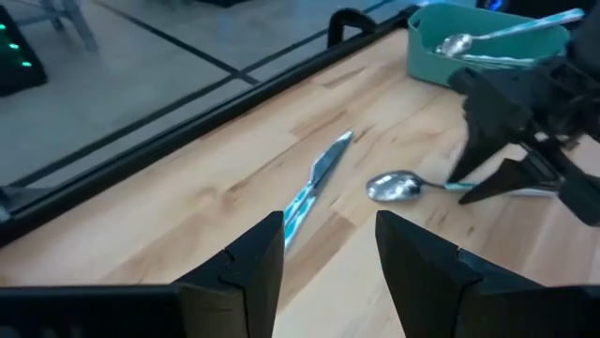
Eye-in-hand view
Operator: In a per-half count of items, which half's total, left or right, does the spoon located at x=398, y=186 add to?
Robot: right
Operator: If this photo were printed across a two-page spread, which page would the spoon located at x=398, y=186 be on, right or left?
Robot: right
